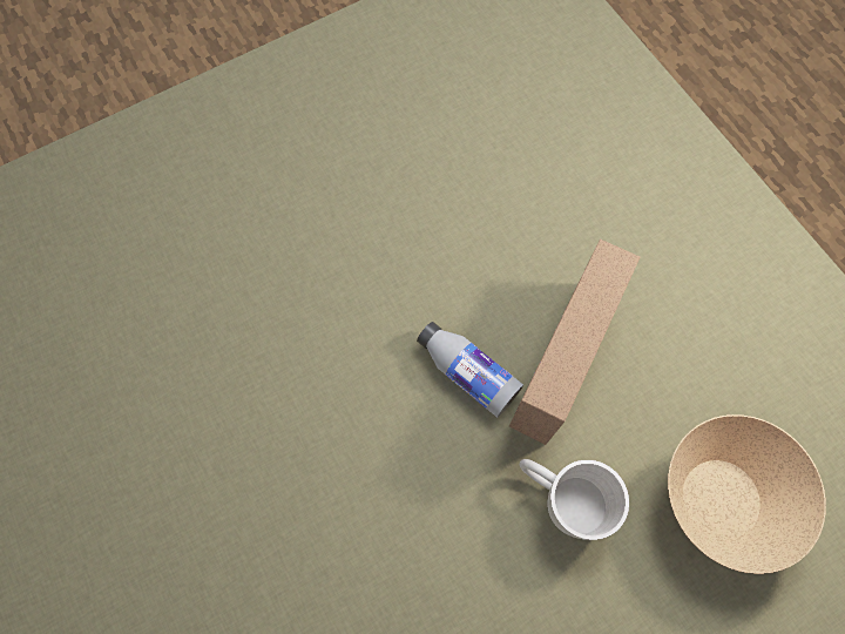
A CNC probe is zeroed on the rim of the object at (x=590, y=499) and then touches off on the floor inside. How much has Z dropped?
2.4 inches
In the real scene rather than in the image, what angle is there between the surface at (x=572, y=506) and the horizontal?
0 deg
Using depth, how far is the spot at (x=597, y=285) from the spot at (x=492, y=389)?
6.2 inches
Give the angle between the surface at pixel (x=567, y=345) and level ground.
0 deg
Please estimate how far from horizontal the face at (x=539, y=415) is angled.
89 deg
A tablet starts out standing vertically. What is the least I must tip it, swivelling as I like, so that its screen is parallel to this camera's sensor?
69 deg
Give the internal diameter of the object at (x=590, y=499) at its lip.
2.8 inches
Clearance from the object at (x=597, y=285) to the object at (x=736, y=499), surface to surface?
4.5 inches
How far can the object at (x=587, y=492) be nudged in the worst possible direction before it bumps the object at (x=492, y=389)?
2.2 inches
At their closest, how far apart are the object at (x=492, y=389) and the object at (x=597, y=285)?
0.2 inches
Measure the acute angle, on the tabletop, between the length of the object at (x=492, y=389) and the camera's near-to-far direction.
48 deg
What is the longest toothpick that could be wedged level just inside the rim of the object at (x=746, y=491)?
6.0 inches
